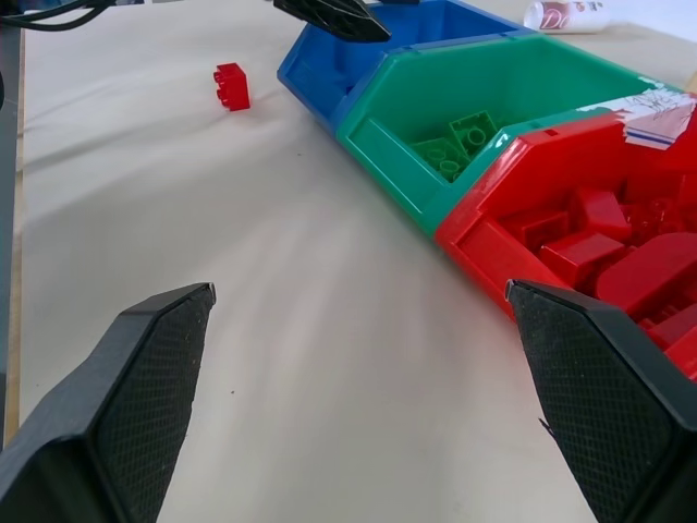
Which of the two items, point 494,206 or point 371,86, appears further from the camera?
point 371,86

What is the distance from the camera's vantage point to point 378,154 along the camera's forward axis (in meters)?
0.281

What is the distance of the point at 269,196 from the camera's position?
0.993ft

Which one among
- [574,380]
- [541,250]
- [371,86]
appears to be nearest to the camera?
[574,380]

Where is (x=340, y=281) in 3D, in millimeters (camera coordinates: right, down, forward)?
(-2, 13, 247)

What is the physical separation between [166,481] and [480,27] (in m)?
0.416

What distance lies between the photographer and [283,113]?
39.4 cm

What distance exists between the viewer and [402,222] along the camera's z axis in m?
0.283

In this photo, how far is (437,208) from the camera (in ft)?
0.788

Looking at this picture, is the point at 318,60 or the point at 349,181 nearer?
the point at 349,181

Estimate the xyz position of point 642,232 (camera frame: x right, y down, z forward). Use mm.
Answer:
(160, -14, 231)

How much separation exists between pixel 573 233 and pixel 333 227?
138 millimetres

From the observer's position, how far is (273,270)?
25.2 centimetres

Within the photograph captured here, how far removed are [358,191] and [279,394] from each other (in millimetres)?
161

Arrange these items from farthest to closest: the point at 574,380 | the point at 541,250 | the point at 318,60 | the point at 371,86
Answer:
the point at 318,60, the point at 371,86, the point at 541,250, the point at 574,380

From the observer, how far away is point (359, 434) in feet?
0.604

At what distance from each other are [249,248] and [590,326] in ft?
0.712

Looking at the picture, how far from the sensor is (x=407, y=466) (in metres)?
0.174

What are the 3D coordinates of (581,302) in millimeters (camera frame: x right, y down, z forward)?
(44, 8, 80)

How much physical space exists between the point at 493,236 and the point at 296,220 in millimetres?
126

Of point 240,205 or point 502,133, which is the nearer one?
point 502,133

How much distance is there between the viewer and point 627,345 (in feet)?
0.221
